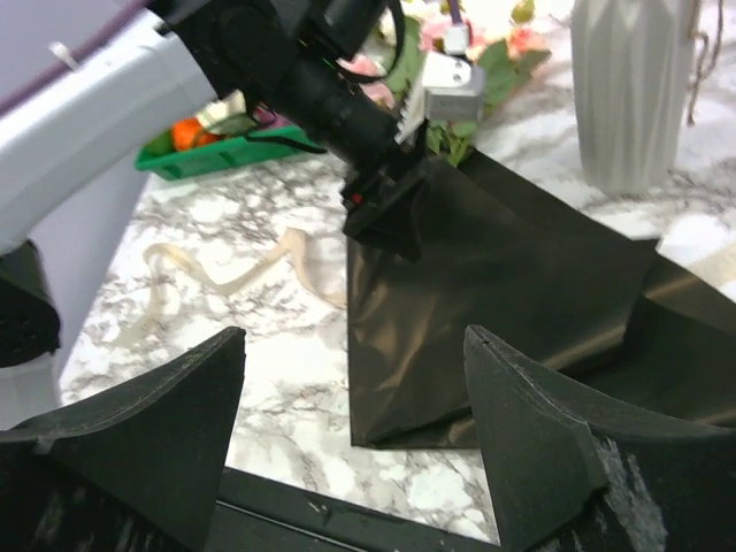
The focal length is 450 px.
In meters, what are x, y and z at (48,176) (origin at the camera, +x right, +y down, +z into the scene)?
(-0.197, -0.062, 0.272)

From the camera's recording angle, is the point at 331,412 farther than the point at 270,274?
No

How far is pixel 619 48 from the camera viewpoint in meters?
0.300

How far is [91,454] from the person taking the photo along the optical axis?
2.71 inches

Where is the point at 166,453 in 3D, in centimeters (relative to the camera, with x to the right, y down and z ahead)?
(-4.3, 3.6, 9.3)

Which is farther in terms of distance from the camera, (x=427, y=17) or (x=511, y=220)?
(x=427, y=17)

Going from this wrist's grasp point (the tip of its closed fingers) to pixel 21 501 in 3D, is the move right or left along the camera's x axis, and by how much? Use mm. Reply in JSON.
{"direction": "left", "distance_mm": 38}

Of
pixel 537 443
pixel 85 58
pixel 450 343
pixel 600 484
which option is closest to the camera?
pixel 600 484

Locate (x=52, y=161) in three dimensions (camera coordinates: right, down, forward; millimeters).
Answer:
(-192, -70, 269)

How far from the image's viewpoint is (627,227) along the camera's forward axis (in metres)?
0.426

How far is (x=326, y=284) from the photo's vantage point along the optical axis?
0.554 metres

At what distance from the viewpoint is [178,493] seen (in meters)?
0.099

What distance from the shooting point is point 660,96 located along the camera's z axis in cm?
32.7

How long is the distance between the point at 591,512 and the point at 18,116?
0.329 metres

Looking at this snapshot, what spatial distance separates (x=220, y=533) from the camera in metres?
0.478

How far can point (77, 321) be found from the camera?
758 millimetres

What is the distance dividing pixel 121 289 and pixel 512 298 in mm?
621

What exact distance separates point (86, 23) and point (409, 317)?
0.780m

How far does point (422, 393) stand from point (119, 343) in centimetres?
49.6

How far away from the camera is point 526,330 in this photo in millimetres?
424

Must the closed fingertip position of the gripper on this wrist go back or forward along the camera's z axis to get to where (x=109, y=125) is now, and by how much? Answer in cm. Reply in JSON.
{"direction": "forward", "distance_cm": 12.6}

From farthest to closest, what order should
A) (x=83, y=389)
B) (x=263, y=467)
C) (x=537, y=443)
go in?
(x=83, y=389), (x=263, y=467), (x=537, y=443)

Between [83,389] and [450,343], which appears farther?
[83,389]

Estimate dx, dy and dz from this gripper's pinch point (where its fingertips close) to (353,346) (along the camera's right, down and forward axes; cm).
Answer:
(-1.3, 5.5, 34.8)

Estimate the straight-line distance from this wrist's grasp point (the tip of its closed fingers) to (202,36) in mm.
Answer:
230

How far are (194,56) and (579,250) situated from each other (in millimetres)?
365

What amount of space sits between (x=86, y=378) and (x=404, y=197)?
23.58 inches
